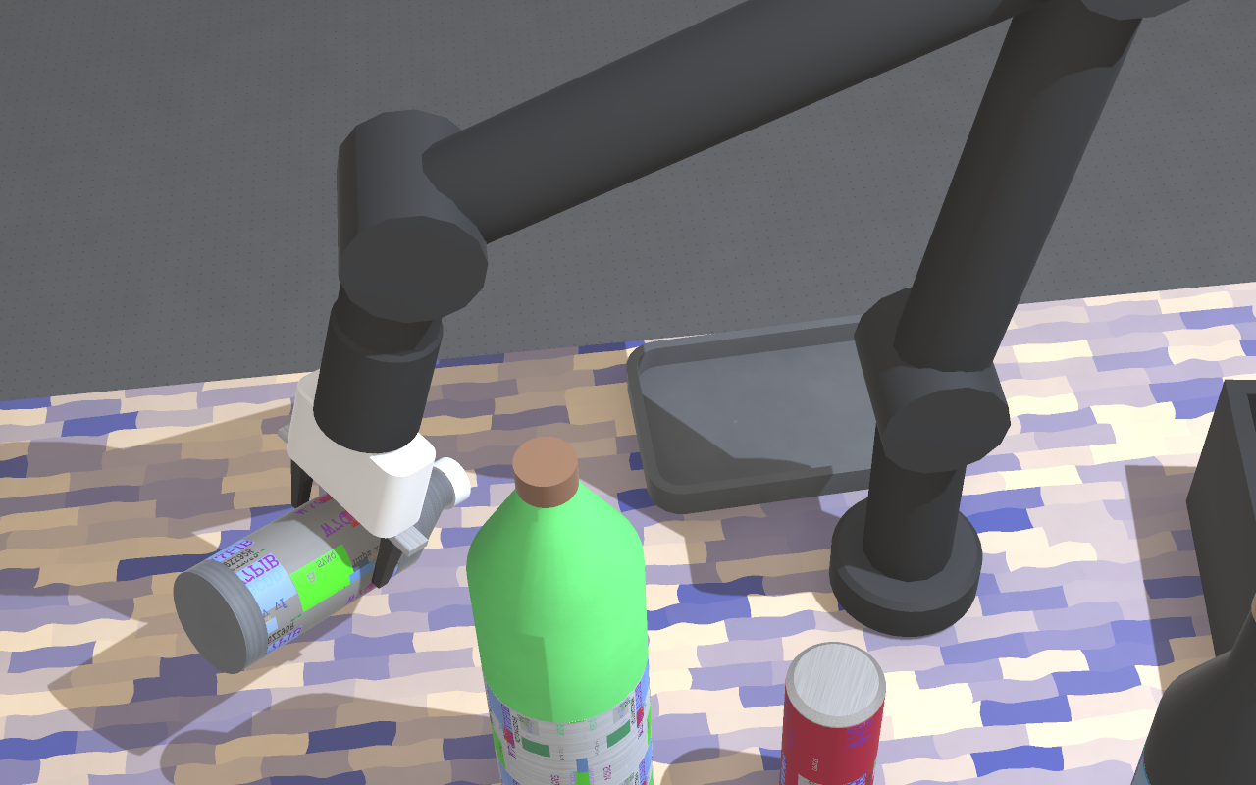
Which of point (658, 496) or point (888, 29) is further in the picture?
point (658, 496)

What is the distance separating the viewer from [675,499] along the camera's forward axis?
120.4cm

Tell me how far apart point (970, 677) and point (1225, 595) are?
16.0 centimetres

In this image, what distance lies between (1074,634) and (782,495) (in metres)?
0.207

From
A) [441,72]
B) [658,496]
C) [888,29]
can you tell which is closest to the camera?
[888,29]

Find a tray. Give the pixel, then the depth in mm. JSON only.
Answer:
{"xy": [752, 415], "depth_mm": 1266}

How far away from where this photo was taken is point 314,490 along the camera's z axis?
4.061 ft

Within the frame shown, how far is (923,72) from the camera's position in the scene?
8.116 feet

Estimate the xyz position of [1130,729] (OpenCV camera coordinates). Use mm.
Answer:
(301, 201, 1097)

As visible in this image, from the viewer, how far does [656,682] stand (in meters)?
1.129

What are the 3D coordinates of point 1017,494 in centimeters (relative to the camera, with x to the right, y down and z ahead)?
(25.8, 6.7, 121.7)

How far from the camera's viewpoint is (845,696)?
96.3 centimetres

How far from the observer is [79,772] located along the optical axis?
110.0cm

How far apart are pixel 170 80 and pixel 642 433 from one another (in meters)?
1.497

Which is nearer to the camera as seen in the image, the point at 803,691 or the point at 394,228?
the point at 394,228

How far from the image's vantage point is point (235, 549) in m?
1.028

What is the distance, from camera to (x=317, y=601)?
40.75 inches

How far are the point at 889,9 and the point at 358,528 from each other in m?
0.442
